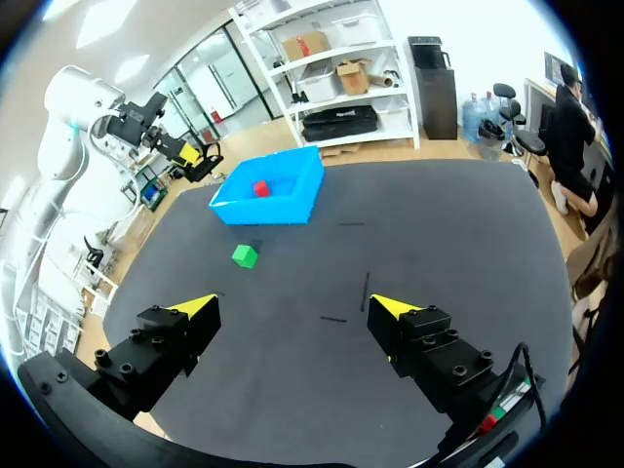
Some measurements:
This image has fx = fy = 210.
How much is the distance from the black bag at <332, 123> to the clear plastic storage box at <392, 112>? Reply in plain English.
The real-world distance between the black bag at <332, 123> and the clear plastic storage box at <392, 112> is approximately 55.8cm.
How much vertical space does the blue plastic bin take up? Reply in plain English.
In this pose, the height of the blue plastic bin is 7.4cm.
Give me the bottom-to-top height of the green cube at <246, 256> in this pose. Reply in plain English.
As it sits, the green cube at <246, 256> is 2.7cm tall.
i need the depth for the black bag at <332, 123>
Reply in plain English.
The black bag at <332, 123> is at a depth of 169.8cm.
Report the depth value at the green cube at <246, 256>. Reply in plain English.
The green cube at <246, 256> sits 35.2cm from the camera.
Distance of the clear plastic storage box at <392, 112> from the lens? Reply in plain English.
Relative to the camera, the clear plastic storage box at <392, 112> sits at a depth of 136.3cm.
